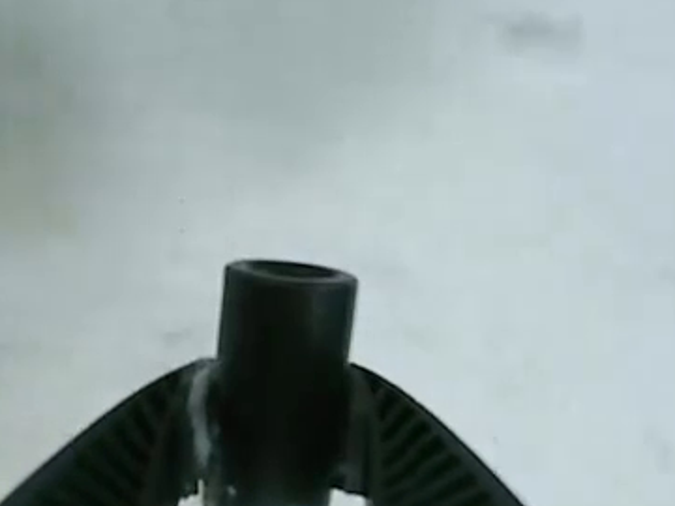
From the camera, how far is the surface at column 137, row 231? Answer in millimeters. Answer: 174 mm
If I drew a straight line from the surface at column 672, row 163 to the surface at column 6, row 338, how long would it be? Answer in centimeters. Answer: 15.8 cm
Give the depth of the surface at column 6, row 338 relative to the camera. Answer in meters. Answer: 0.169 m
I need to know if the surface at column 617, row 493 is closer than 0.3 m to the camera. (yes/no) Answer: Yes
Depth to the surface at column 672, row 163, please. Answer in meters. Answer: 0.210 m
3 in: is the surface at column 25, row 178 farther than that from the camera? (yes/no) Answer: Yes
